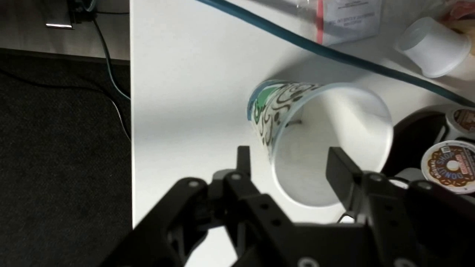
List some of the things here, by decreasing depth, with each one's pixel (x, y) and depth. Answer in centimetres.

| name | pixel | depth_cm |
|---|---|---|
| donut shop coffee pod | [460, 123] | 27.9 |
| white plastic cup | [438, 50] | 26.1 |
| white labeled packet | [337, 21] | 26.1 |
| donut shop coffee pod | [450, 164] | 24.9 |
| teal cable | [262, 23] | 22.0 |

